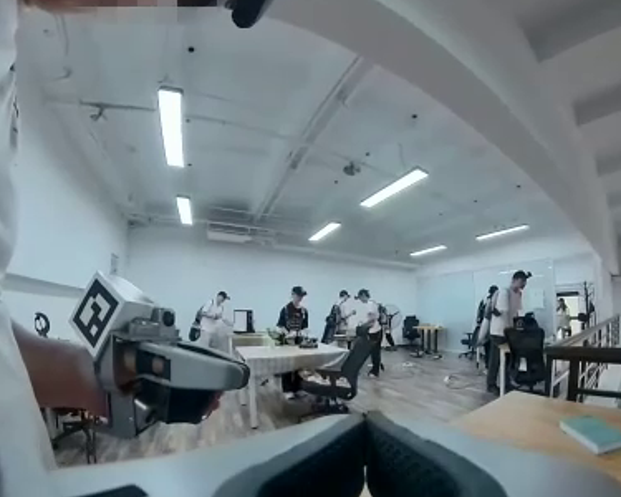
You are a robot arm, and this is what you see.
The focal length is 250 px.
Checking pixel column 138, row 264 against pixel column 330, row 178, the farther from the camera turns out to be pixel column 138, row 264.
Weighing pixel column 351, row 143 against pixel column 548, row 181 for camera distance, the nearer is pixel column 548, row 181.
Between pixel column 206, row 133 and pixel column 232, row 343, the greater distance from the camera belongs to pixel column 232, row 343.
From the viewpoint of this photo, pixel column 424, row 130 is 10.1 feet away.
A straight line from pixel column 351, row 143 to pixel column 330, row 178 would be 3.3 feet long.
